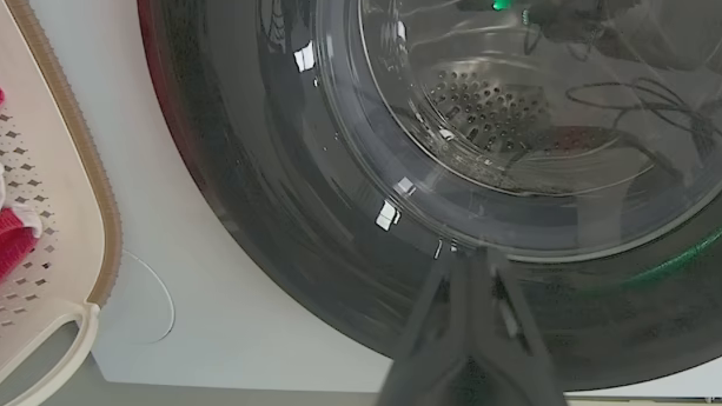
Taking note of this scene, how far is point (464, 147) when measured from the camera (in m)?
0.378

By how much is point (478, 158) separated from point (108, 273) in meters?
0.264

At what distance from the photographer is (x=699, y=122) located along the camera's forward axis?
30.7 centimetres

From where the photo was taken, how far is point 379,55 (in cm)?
36.8

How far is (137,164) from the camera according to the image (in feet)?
1.456

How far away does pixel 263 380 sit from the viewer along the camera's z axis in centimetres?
52.7

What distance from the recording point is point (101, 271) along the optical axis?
437mm

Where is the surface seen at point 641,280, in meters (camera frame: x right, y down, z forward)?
(0.177, 0.051, 0.342)

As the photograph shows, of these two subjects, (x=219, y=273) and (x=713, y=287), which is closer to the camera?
(x=713, y=287)

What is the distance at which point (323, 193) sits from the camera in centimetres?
38.0

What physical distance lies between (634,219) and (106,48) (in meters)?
0.358

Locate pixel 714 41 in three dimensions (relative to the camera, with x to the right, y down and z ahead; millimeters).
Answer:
(197, -91, 286)

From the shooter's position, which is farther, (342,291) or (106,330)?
(106,330)

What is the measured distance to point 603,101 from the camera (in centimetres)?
32.9

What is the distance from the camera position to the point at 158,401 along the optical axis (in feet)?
2.263

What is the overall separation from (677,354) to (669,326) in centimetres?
2.2

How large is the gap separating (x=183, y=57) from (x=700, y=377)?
1.382ft

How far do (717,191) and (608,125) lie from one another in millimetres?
77

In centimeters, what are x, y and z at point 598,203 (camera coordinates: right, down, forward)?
(15.3, 0.1, 35.3)

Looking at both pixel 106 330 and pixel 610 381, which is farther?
pixel 106 330

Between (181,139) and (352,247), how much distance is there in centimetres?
12.3
